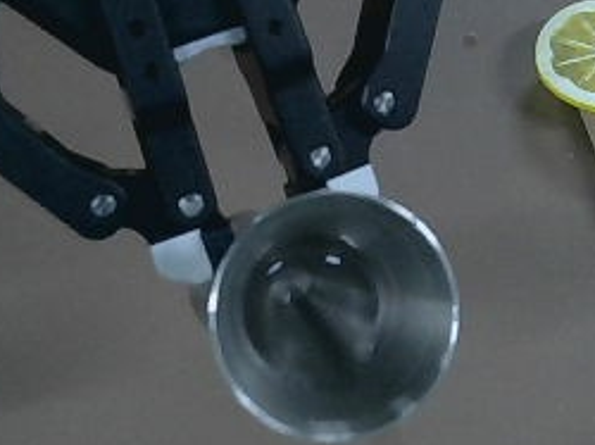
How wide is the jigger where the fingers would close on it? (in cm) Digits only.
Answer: 5.1
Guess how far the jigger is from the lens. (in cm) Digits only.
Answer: 24.1
